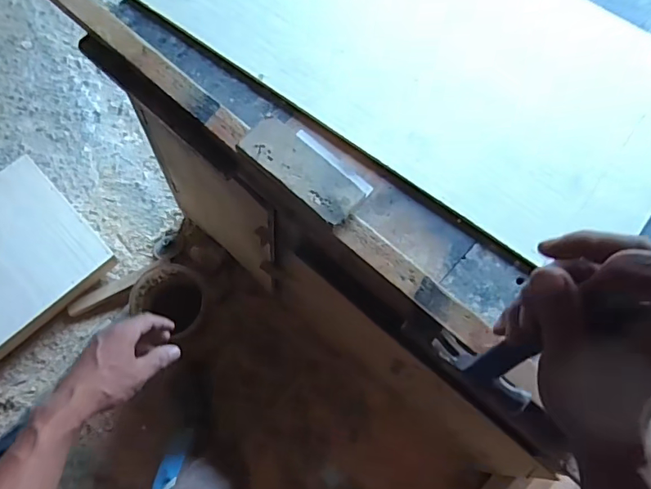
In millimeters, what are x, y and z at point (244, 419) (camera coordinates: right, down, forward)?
(-233, 497, 1314)

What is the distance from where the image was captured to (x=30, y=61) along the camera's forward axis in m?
1.73

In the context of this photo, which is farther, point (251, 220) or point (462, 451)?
point (462, 451)

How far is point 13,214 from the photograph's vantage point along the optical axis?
4.680 ft

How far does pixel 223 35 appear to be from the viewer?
849 mm

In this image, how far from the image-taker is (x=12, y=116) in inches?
64.63

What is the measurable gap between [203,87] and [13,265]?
1.01 metres

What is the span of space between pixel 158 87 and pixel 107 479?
3.583ft

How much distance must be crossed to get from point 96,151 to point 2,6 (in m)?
0.76

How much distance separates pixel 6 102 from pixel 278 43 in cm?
133.6

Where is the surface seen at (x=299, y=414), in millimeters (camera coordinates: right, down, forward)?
(-79, 487, 1340)

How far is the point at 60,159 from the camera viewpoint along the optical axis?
1.60m

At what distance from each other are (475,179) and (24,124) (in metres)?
1.59

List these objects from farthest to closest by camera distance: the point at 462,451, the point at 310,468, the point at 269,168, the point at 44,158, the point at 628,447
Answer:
1. the point at 44,158
2. the point at 310,468
3. the point at 462,451
4. the point at 269,168
5. the point at 628,447

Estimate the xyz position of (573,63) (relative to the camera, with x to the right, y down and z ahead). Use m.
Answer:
(0.408, -0.298, 0.881)

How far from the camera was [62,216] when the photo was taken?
141.9 cm

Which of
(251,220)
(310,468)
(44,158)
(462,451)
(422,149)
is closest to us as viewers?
(422,149)

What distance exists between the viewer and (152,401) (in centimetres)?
130.6

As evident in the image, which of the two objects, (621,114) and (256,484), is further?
(256,484)

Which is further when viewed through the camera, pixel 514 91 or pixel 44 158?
pixel 44 158

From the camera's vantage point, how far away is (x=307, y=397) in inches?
53.28

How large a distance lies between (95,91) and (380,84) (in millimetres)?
1297

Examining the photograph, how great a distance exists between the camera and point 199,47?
844mm
